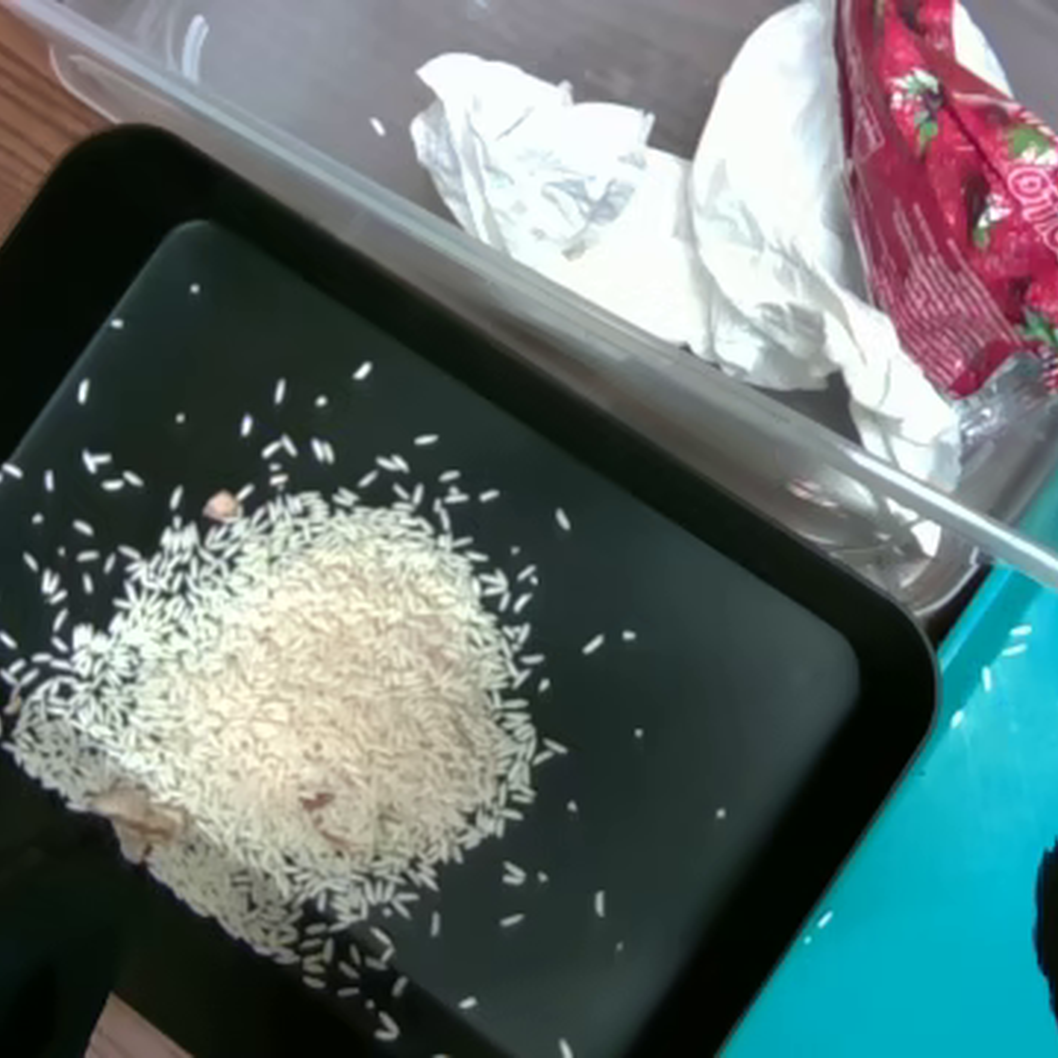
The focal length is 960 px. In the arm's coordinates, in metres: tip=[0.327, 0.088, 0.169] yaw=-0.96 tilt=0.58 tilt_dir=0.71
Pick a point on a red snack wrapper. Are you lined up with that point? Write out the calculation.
Red snack wrapper: pixel (1018, 265)
Going straight down, the gripper lands at: (626, 729)
Gap right in the picture: about 0.088 m
Gap up in the picture: about 0.106 m
Picture right, in the arm's axes = (cos(yaw), sin(yaw)) = (cos(-0.96), sin(-0.96)) = (0.574, -0.819)
Picture up, in the arm's axes = (-sin(yaw), cos(yaw)) = (0.819, 0.574)
Move = gap right * picture right + gap up * picture up = 0.088 * (0.574, -0.819) + 0.106 * (0.819, 0.574) = (0.137, -0.011) m
Goal = tip + move = (0.327, 0.088) + (0.137, -0.011) = (0.464, 0.077) m
Length of the move = sqrt(0.137^2 + (-0.011)^2) = 0.137 m
Lined up (within 0.02 m)? 0.137 >= 0.02, so no
